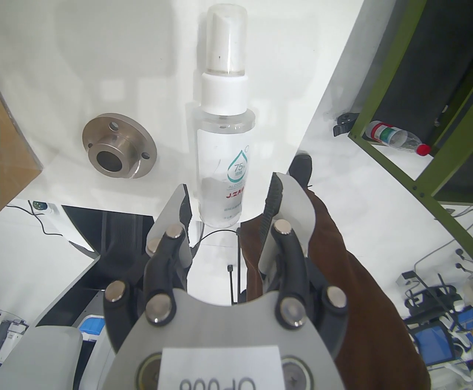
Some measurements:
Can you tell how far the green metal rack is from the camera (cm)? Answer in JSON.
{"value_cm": 56.9}

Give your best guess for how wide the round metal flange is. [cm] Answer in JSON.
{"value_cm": 5.7}

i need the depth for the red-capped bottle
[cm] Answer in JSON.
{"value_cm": 54.5}

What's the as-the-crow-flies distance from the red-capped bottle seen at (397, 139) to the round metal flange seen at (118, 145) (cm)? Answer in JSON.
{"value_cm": 78.6}

